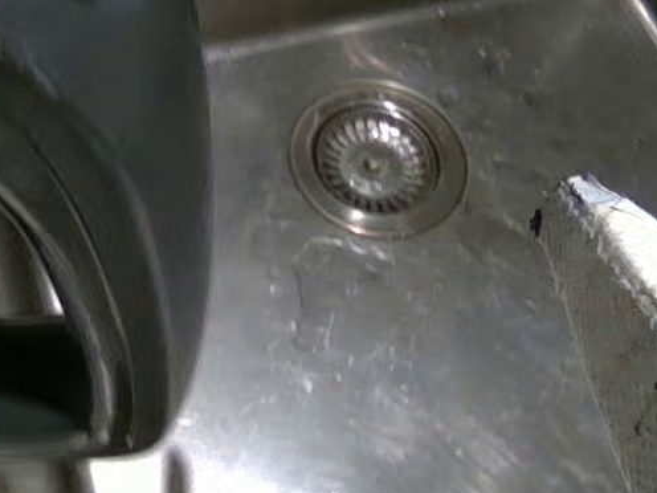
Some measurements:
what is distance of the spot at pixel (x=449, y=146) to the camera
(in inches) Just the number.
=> 22.5
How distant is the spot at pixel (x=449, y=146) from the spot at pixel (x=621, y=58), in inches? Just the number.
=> 5.7
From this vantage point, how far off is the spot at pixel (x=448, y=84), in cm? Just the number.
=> 58.8
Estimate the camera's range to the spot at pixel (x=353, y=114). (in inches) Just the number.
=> 22.2
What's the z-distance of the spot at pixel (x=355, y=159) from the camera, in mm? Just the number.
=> 552
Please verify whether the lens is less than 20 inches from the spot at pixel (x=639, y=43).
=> no
